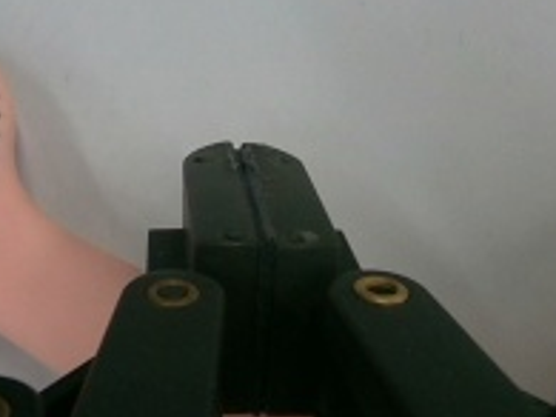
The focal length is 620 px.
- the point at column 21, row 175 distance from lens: 12.6 cm.
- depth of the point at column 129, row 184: 12.8 cm.
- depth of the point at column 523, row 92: 14.6 cm.
